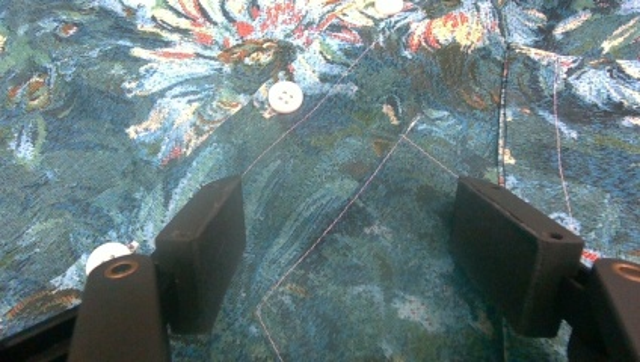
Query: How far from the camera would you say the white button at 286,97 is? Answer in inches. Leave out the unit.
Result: 4.8
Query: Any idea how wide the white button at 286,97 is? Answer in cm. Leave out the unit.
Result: 1.3
